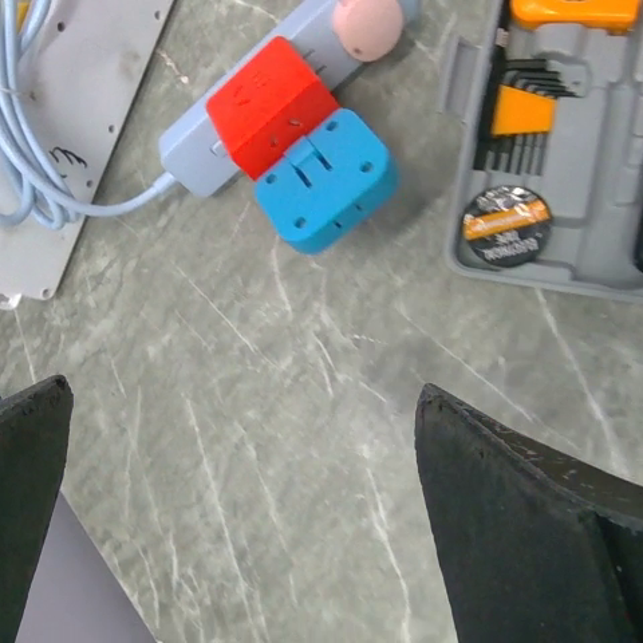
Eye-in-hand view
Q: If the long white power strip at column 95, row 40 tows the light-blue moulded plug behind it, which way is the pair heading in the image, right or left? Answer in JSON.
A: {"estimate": "left"}
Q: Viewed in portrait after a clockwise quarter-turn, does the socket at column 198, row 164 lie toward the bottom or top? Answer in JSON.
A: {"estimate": "top"}
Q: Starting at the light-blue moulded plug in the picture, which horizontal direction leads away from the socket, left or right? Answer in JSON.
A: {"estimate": "right"}
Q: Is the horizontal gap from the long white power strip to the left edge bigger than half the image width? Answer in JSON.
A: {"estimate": "no"}
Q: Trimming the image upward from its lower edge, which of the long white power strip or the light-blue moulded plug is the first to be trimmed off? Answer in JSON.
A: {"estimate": "the light-blue moulded plug"}
